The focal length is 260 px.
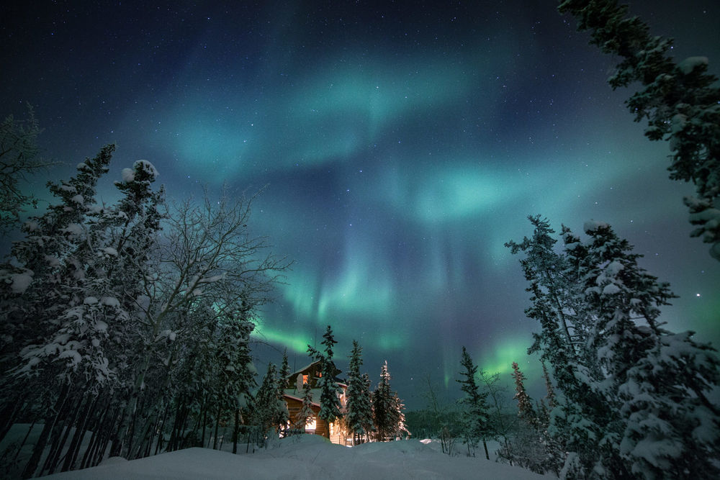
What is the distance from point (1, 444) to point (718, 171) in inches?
1298

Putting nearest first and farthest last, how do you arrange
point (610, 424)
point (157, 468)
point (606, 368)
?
point (157, 468) → point (606, 368) → point (610, 424)

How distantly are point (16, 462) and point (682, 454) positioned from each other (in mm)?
27414

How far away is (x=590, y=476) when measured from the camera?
13.5 meters

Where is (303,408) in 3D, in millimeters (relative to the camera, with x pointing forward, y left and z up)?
(39375, 8588, -25601)

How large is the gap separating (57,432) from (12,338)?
6.11 meters

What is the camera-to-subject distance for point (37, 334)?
49.0 feet

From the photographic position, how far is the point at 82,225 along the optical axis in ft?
45.3

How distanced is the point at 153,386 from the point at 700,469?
30966 millimetres

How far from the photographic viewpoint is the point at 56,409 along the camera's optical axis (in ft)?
39.9

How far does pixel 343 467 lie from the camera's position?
1382 cm

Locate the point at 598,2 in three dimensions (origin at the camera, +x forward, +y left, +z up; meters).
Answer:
(9.12, -8.40, 8.37)

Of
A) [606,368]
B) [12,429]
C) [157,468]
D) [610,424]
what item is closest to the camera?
[157,468]

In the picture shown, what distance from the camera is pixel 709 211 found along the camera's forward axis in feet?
21.5

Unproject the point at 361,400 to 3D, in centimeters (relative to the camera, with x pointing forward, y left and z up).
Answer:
(3791, -16, -2349)

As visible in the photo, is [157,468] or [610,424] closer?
[157,468]

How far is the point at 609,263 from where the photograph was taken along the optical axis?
11.6 metres

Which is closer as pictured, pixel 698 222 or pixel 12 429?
pixel 698 222

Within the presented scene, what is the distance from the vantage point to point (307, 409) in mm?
39906

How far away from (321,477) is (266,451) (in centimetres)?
1687

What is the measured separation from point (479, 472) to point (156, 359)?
2148cm

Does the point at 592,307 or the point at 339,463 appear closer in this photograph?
the point at 592,307

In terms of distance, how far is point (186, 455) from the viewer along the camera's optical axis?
8.30 m
